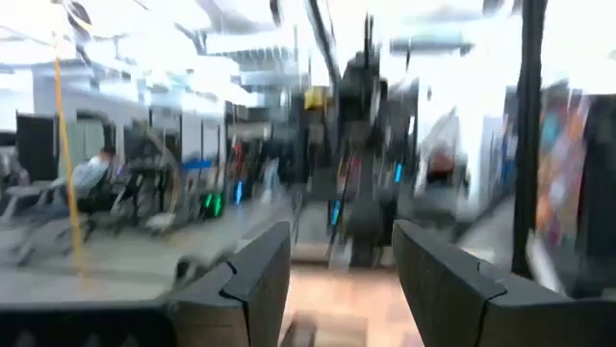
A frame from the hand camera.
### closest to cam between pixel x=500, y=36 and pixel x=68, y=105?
pixel x=500, y=36

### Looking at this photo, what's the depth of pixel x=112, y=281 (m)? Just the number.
2.65

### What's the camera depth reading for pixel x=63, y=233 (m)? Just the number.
3.88

